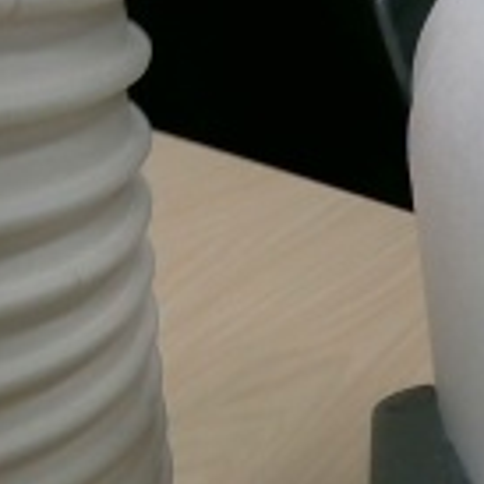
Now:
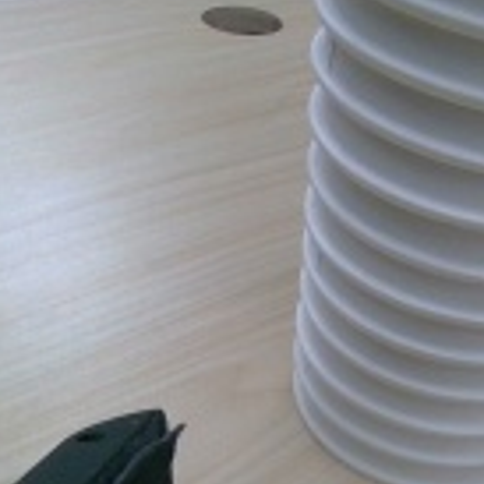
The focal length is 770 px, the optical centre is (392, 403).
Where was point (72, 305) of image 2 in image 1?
out of view
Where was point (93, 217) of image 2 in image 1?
out of view
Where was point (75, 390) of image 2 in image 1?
out of view
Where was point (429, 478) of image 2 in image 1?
out of view
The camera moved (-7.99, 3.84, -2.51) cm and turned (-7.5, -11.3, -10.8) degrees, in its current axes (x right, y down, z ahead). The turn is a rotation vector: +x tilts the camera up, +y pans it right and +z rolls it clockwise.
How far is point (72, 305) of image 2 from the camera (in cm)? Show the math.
In image 1: out of view, so can't triangulate
Depth ~ 26.2 cm
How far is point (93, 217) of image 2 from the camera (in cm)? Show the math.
In image 1: out of view, so can't triangulate
Depth ~ 29.9 cm
